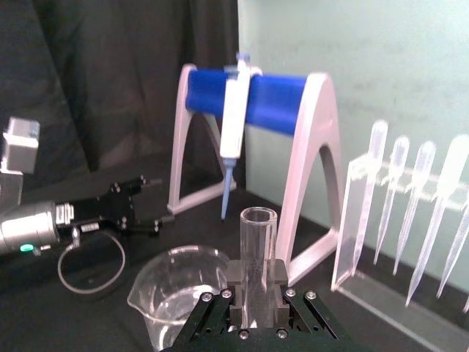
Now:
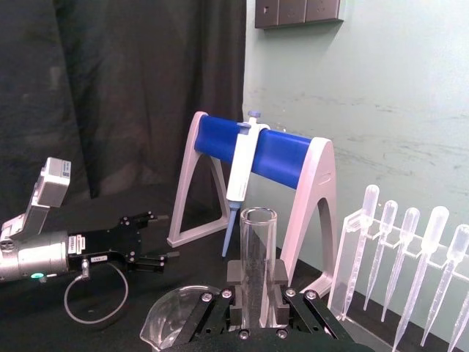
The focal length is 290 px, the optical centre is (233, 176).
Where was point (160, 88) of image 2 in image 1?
[149, 49]
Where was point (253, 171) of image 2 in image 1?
[247, 122]
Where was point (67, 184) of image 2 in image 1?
[34, 147]
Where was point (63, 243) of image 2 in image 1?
[48, 212]
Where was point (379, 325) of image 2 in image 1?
[391, 277]
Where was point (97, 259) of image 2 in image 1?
[88, 229]
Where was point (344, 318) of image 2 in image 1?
[354, 274]
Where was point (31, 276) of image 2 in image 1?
[20, 248]
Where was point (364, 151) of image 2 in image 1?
[372, 99]
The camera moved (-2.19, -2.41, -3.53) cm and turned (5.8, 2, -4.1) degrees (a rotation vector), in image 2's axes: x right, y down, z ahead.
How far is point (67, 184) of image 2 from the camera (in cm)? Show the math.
Match in image 1: (34, 147)
Lens distortion: small
Without the rotation = (34, 147) rotated by (-5.8, -2, 4.1) degrees = (22, 161)
Shift in x = 22 - 67 = -45 px
Pixels from centre = 22 - 233 = -211 px
Depth = (focal length * move right - pixels from centre * move ahead) / shift = (290 * (-2.19) - (-211) * (-3.53)) / (-45) = (-635.1 - 744.83) / (-45) = -1379.93 / (-45) = 30.7 cm
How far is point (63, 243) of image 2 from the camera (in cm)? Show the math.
Match in image 1: (48, 212)
Lens distortion: small
Without the rotation = (48, 212) rotated by (-5.8, -2, 4.1) degrees = (27, 229)
Shift in x = 27 - 63 = -36 px
Pixels from centre = 27 - 233 = -206 px
Depth = (focal length * move right - pixels from centre * move ahead) / shift = (290 * (-2.19) - (-206) * (-3.53)) / (-36) = (-635.1 - 727.18) / (-36) = -1362.28 / (-36) = 37.8 cm
